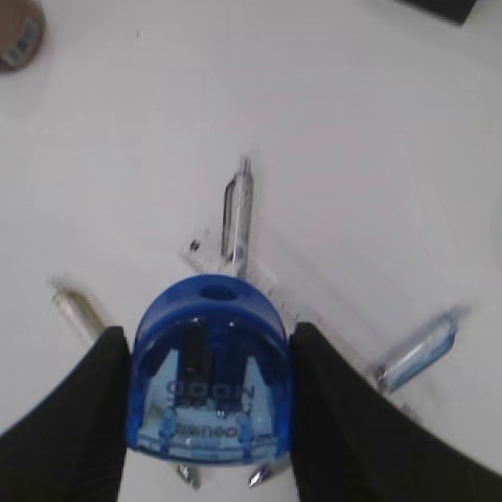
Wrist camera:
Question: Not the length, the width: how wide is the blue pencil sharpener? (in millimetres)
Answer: 33

